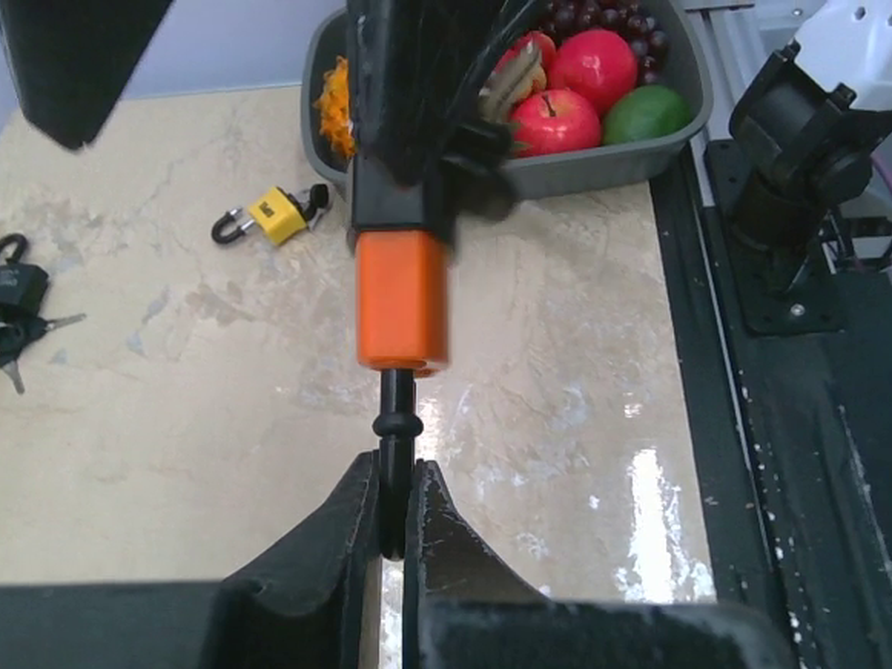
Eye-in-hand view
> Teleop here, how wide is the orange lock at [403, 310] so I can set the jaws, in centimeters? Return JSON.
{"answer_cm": 1.8}
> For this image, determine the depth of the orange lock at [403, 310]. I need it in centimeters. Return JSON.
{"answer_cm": 11.6}
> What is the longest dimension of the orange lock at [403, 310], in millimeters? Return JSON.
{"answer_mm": 26}
